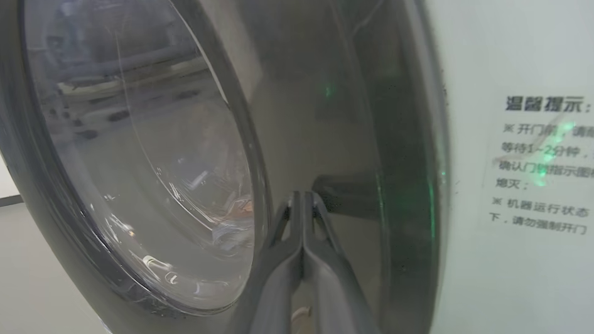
(1) Guess how far the point at (486, 90) is from the lens. In centimeters, please. Round it. Number only.
Solution: 9
(2) Say how far the point at (577, 64) is from the point at (486, 90). In centimeters, please. Round it. Number only.
Solution: 2
(3) Which one is farther, camera-wise: the point at (494, 231) or the point at (574, 140)?
Solution: point at (494, 231)
